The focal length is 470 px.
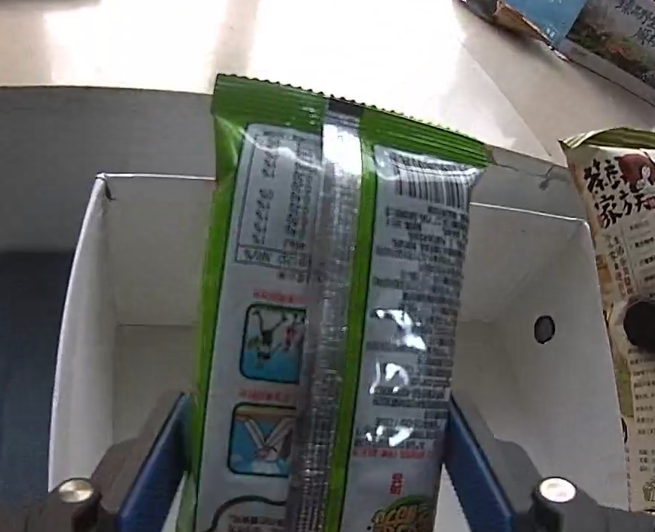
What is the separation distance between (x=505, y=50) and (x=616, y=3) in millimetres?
238

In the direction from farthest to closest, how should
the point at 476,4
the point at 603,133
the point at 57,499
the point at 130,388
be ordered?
the point at 476,4 → the point at 130,388 → the point at 603,133 → the point at 57,499

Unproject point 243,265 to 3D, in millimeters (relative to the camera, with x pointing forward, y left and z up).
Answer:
(104, 19, 0)

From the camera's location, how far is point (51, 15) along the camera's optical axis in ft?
0.81

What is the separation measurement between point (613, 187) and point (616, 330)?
5.7 centimetres

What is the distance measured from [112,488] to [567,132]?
403mm

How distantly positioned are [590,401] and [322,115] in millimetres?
255

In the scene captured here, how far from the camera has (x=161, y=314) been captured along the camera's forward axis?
0.835ft

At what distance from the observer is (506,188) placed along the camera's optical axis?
1.005ft

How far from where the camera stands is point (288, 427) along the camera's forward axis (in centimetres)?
9.9

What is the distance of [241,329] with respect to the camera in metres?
0.10

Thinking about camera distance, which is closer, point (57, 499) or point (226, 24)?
point (57, 499)

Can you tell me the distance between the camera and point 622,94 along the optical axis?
0.56 meters

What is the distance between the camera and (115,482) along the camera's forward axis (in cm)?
7.5

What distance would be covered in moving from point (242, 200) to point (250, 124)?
0.02m

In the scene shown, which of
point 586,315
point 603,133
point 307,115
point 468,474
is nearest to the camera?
point 468,474

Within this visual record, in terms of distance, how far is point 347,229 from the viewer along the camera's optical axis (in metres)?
0.11

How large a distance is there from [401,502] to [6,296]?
27.8 cm

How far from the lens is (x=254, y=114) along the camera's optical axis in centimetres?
11.6

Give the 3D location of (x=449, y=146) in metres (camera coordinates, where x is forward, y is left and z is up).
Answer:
(0.127, -0.035, 0.034)

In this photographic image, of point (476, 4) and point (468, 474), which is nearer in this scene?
point (468, 474)

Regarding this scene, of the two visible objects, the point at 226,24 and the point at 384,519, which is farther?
the point at 226,24

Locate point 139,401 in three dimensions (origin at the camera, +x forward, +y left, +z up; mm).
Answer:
(237, 105, -76)
